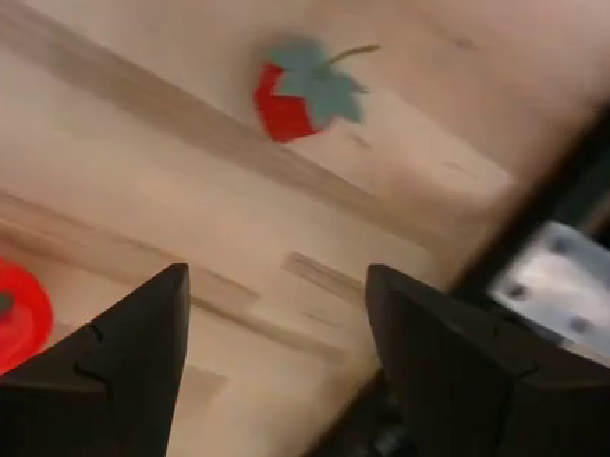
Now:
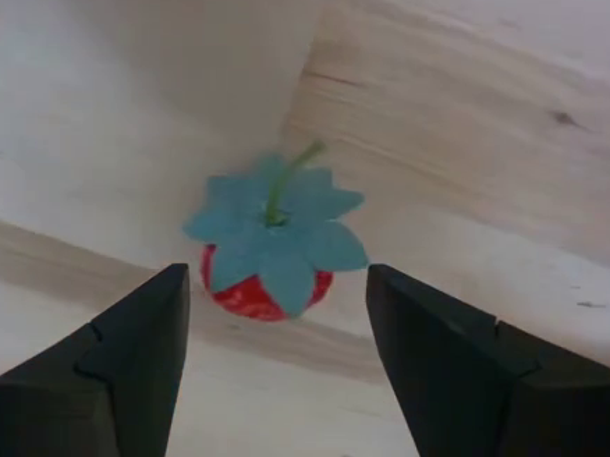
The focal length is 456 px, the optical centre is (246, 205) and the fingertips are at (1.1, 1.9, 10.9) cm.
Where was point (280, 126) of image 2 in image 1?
[308, 12]
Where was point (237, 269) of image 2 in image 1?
[292, 89]
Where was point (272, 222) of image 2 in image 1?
[319, 77]
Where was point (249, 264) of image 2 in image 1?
[300, 90]
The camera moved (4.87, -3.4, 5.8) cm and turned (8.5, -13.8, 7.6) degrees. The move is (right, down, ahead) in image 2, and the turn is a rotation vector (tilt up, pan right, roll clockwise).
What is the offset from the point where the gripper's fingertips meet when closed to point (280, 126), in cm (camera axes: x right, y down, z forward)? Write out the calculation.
Same point in image 1: (308, 12)
Lens distortion: small
Without the rotation = (308, 12) rotated by (-8.5, 13.8, -7.6) degrees = (397, 66)
Disparity in x = 397 − 280 = 117 px
Pixels from centre = 397 − 246 = 151 px
Depth = (focal length × move right − pixels from centre × move ahead) / disparity = (456 × 4.87 − 151 × 5.8) / 117 = (2220.72 − 875.8) / 117 = 1344.92 / 117 = 11.5 cm
Right of the camera = (x − centre x) × depth / focal length = (280 − 246) × 11.5 / 456 = 0.9 cm
Down from the camera = (y − centre y) × depth / focal length = (126 − 205) × 11.5 / 456 = -2.0 cm
Offset = (right, down, depth) − fingertips = (0.9, -2.0, 11.5) − (1.1, 1.9, 10.9) = (-0.2, -3.9, 0.6) cm
Would closing now pinch that exact spot? no
